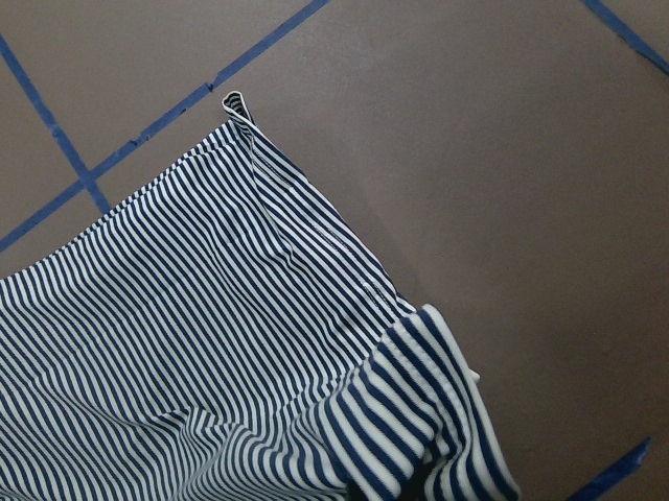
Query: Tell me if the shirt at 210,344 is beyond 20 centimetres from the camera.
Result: Yep
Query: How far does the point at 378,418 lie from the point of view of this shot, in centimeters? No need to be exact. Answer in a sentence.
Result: The camera sees the point at 378,418 at a depth of 25 centimetres.
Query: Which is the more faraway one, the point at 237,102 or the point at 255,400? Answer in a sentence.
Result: Of the point at 237,102 and the point at 255,400, the camera is farther from the point at 237,102.
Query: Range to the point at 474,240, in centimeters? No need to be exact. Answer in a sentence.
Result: Along the camera's viewing axis, the point at 474,240 is 34 centimetres out.
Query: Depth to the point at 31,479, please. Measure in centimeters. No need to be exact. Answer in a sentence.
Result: Seen from the camera, the point at 31,479 lies at a depth of 34 centimetres.
